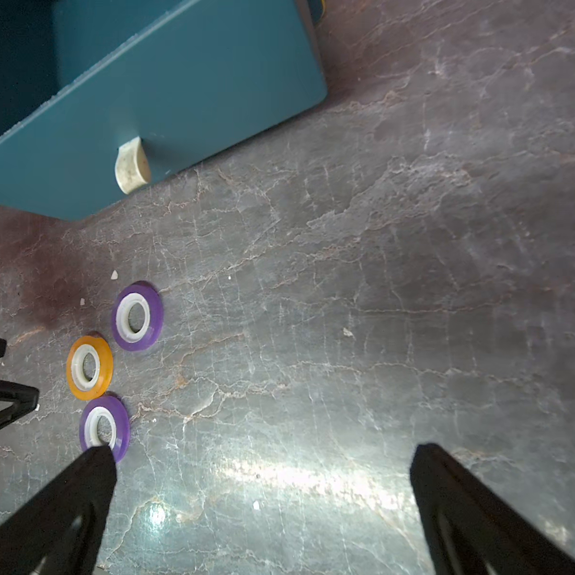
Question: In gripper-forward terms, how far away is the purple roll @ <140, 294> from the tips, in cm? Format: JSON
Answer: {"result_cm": 18.1}

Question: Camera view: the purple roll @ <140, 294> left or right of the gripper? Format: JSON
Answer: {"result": "left"}

